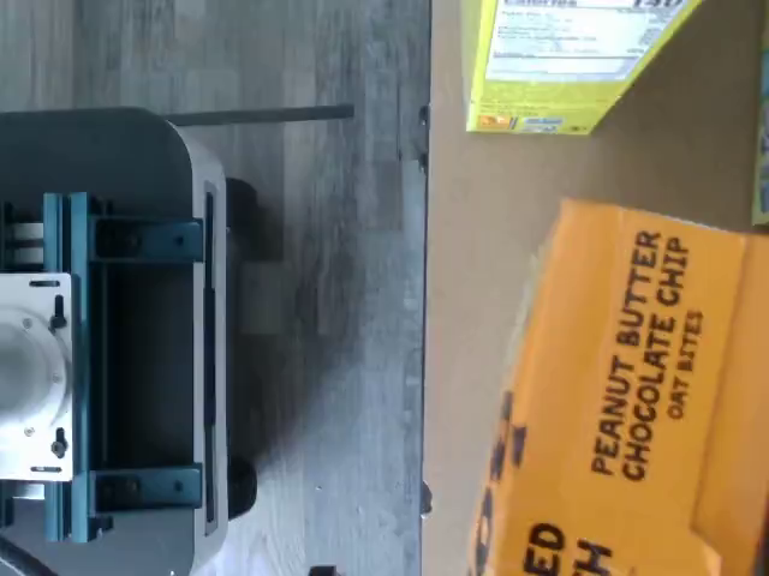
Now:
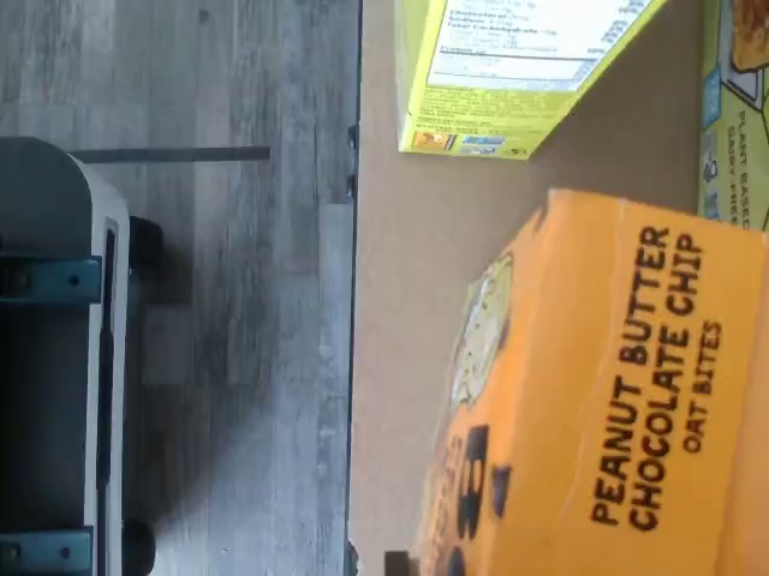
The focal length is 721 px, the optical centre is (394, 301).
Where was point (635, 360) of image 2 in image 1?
[629, 343]
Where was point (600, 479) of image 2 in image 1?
[598, 438]
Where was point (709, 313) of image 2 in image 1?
[692, 304]
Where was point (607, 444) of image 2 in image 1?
[605, 410]
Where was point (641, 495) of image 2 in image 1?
[632, 451]
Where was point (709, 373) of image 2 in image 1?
[691, 354]
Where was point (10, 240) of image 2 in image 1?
[120, 205]
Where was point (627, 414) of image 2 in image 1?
[622, 386]
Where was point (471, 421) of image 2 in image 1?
[507, 386]
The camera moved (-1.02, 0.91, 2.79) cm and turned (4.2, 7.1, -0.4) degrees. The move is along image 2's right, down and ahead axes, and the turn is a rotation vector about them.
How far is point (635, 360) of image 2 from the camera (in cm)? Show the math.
In image 1: (629, 343)
Lens distortion: small
Corrected for the turn = (629, 343) rotated by (-4.2, -7.1, 0.4) degrees = (534, 396)
Disparity in x = 534 - 635 = -101 px
Pixels from centre = 534 - 394 = 140 px
Depth = (focal length · move right - pixels from centre · move ahead) / disparity = (721 · (-1.02) - 140 · 2.79) / (-101) = (-735.42 - 390.6) / (-101) = -1126.02 / (-101) = 11.1 cm
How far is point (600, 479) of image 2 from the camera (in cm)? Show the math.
In image 1: (598, 438)
Lens distortion: small
Corrected for the turn = (598, 438) rotated by (-4.2, -7.1, 0.4) degrees = (506, 490)
Disparity in x = 506 - 600 = -94 px
Pixels from centre = 506 - 394 = 112 px
Depth = (focal length · move right - pixels from centre · move ahead) / disparity = (721 · (-1.02) - 112 · 2.79) / (-94) = (-735.42 - 312.48) / (-94) = -1047.9 / (-94) = 11.1 cm
